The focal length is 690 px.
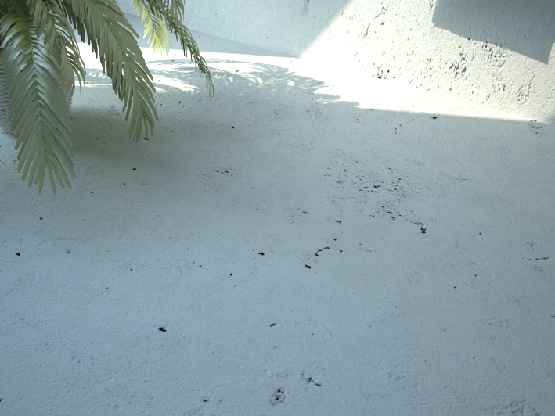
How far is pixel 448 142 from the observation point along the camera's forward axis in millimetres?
2190

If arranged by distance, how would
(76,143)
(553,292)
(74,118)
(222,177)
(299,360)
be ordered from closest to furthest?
(299,360) → (553,292) → (222,177) → (76,143) → (74,118)

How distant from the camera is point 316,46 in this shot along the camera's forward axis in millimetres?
2685

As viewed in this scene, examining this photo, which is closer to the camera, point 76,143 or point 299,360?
point 299,360

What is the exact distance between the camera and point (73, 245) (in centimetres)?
168

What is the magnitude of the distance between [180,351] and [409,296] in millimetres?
525

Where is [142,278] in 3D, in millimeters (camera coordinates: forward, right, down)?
(1583, -308, 162)

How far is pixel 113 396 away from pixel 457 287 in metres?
0.80

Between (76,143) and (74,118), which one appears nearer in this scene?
(76,143)

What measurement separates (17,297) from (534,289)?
1159 mm

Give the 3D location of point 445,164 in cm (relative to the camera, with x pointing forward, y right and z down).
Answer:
(207, 50, -13)

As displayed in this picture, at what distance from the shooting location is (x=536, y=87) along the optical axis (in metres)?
2.30

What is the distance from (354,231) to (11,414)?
907 mm

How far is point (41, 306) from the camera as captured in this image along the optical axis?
58.9 inches

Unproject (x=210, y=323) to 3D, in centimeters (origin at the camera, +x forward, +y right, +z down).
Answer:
(147, -14, 24)

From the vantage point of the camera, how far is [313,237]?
1742 millimetres

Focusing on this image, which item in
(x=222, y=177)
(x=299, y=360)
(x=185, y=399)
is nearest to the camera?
(x=185, y=399)

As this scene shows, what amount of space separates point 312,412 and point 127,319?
45 centimetres

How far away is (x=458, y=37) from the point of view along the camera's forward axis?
2365 mm

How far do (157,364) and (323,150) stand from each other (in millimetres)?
968

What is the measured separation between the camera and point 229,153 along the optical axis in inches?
82.1

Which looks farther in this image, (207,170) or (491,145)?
(491,145)

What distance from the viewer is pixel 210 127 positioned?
222cm
